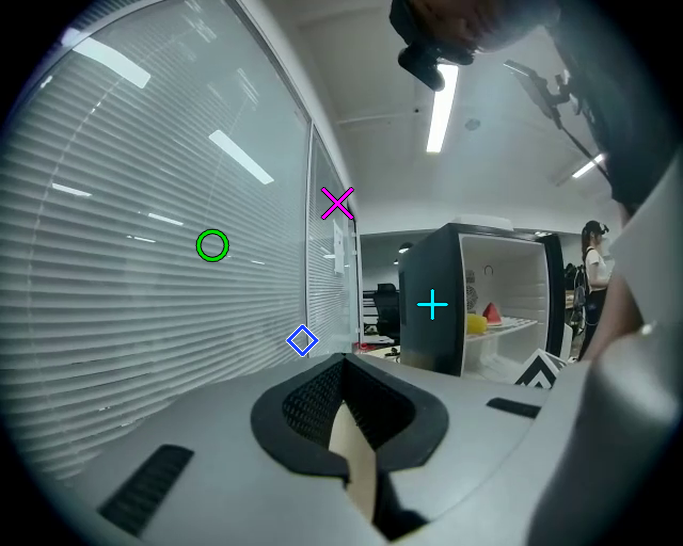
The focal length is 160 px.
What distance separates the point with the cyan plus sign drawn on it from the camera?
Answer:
Around 14.5 inches
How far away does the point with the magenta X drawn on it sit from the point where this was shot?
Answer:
Around 65.3 inches
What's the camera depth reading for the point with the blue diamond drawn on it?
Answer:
Around 31.2 inches
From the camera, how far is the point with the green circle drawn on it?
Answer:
Around 14.2 inches
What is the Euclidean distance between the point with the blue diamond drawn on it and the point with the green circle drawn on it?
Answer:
Around 24.4 inches
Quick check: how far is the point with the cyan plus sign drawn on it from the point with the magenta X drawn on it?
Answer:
Around 61.9 inches
